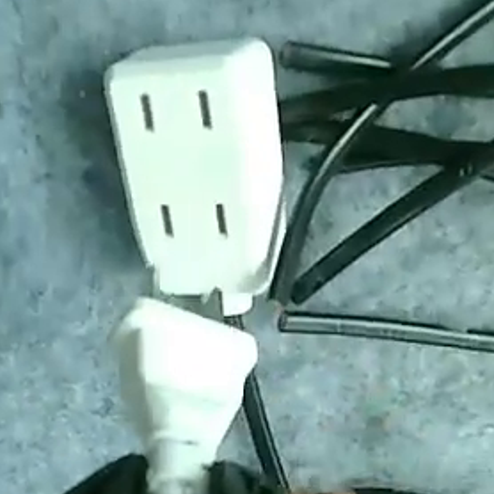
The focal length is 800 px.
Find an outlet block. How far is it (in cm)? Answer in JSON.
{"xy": [198, 160], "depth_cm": 15.5}
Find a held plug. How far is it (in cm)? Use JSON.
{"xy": [182, 370], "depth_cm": 13.7}
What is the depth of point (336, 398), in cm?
20.4
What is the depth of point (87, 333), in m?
0.193
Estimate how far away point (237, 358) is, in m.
0.141
